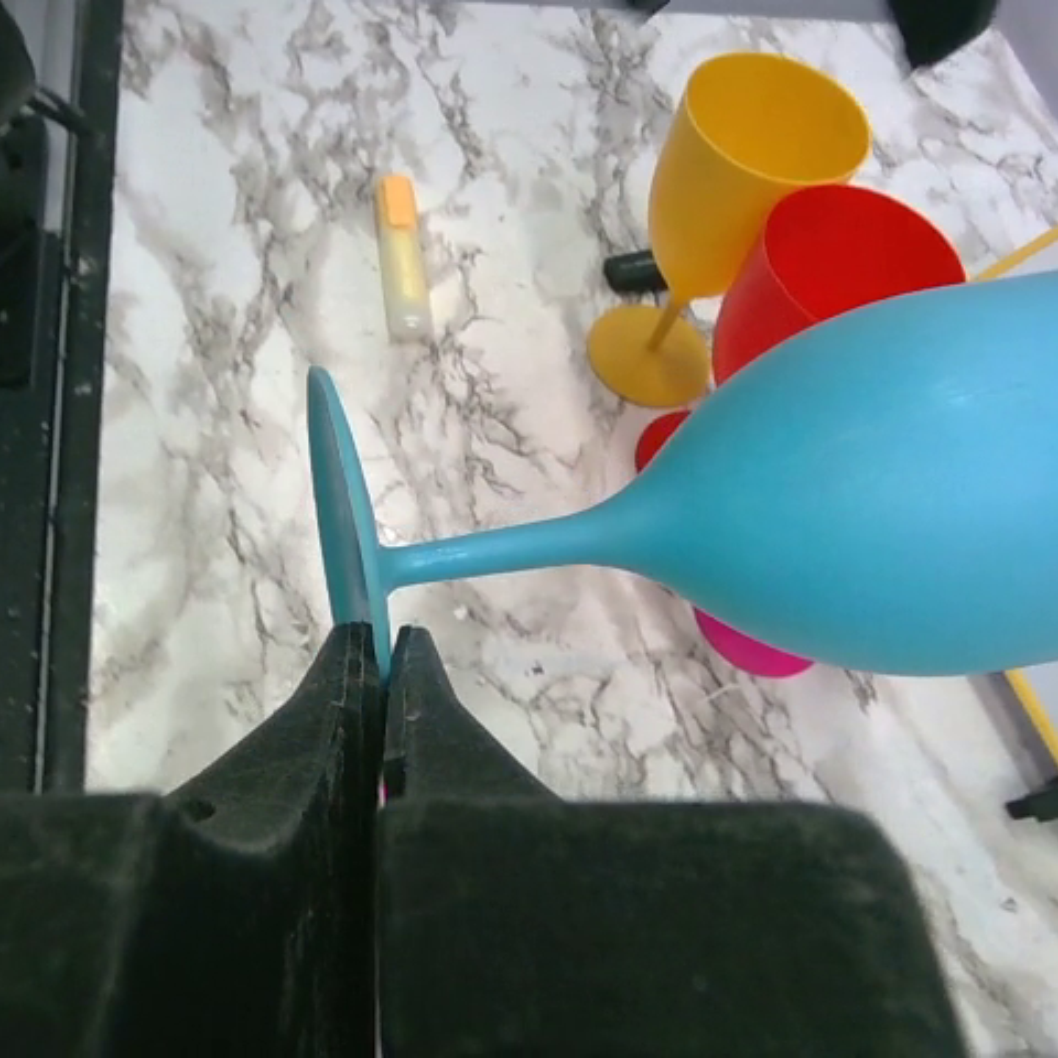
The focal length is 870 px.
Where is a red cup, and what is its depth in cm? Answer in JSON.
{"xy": [843, 247], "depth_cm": 37.0}
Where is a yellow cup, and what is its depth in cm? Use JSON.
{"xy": [763, 126], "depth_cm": 40.9}
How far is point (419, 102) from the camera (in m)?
0.59
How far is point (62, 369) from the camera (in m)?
0.47
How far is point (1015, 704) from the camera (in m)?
0.44
